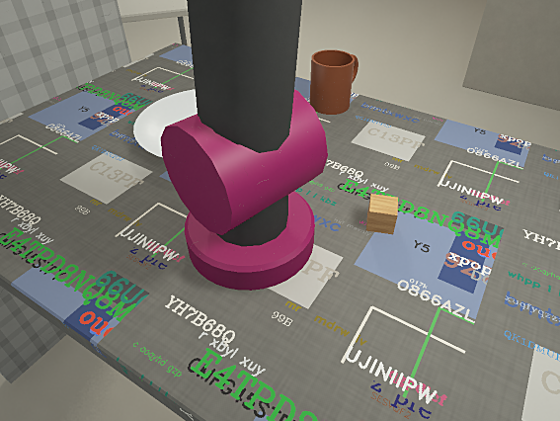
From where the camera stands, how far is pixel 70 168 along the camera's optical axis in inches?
22.19

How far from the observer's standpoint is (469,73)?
2.171 meters

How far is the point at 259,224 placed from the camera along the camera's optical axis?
39.5cm

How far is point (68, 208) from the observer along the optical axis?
19.98 inches

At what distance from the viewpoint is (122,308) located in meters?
0.405

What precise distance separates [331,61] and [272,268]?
0.406m

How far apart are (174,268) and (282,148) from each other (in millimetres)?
179

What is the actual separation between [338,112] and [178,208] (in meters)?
0.303

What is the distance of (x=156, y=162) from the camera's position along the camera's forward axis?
57.2 cm

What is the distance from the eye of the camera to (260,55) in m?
0.277

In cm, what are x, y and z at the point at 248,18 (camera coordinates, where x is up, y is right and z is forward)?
(11.9, -1.9, 25.8)

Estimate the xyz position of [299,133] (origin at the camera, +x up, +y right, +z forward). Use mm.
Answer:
(65, 17, 360)

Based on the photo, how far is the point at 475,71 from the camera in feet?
7.048

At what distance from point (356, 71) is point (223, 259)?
1.433 feet

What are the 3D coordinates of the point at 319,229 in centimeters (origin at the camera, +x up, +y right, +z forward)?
(-2.2, 4.5, 47.7)

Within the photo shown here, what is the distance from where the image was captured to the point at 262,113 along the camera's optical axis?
1.020 ft

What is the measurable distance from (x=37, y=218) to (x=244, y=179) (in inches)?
11.77
